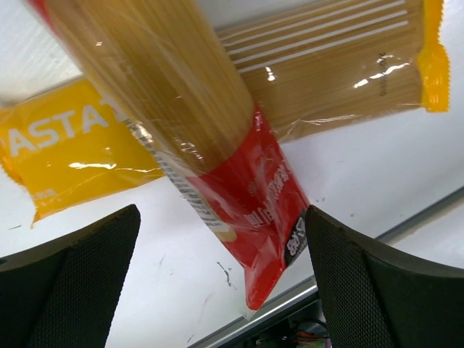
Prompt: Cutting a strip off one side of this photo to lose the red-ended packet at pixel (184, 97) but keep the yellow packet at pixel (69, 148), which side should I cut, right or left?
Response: right

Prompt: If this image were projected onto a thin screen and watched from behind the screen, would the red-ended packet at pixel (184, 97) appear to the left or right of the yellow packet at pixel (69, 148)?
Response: left

